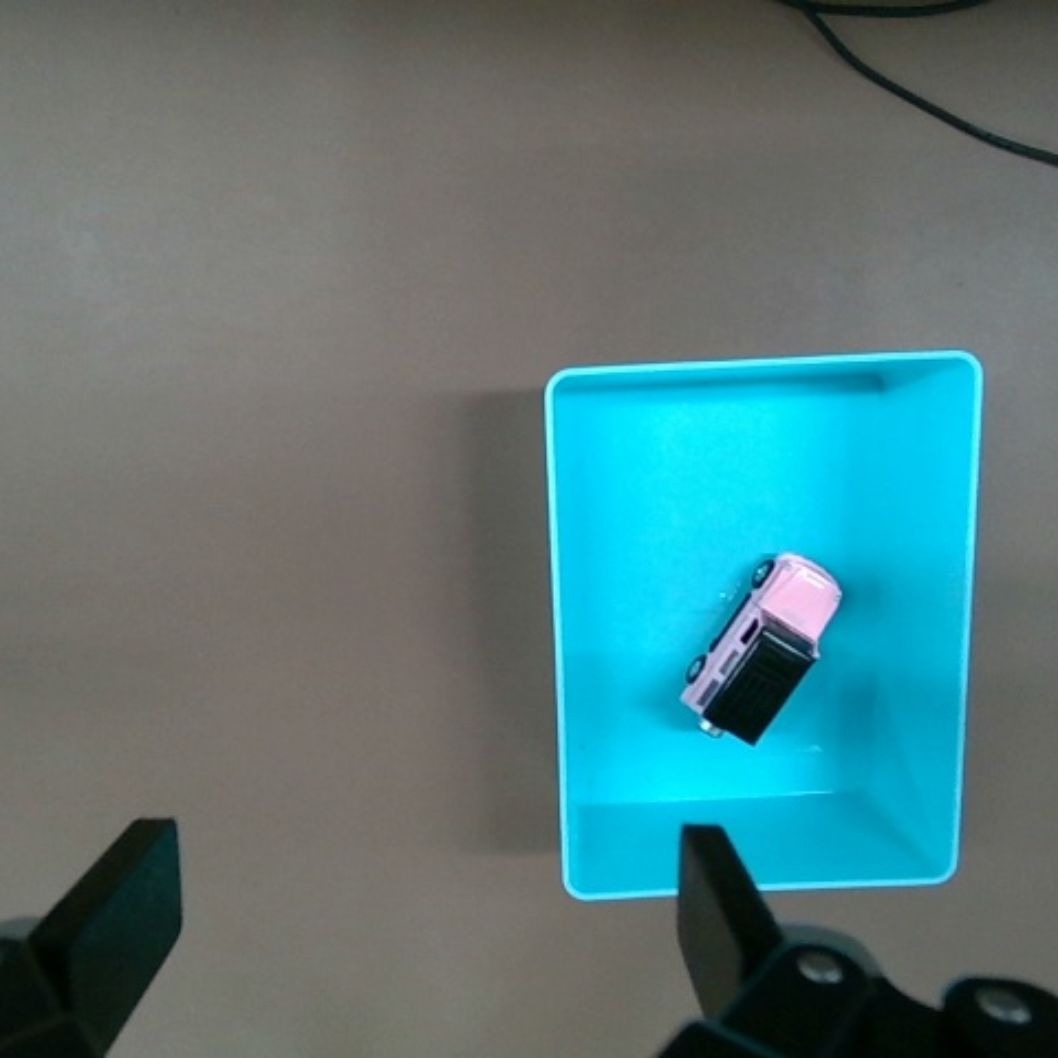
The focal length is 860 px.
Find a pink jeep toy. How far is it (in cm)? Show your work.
Location: (761, 655)
Edges: (706, 732), (818, 566)
Apparent size = √((818 - 706)² + (732 - 566)²) = 200 px
Actual size ≈ 13.2 cm
Depth = focal length × actual size / apparent size = 860 × 13.2 / 200 = 56.8 cm
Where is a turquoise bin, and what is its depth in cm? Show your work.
Location: (693, 472)
Edges: (555, 633), (967, 618)
Apparent size = √((967 - 555)² + (633 - 618)²) = 412 px
Actual size ≈ 25.5 cm
Depth = focal length × actual size / apparent size = 860 × 25.5 / 412 = 53.2 cm
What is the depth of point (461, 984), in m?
0.641
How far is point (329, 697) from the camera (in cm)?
60.5
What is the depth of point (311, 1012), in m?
0.646
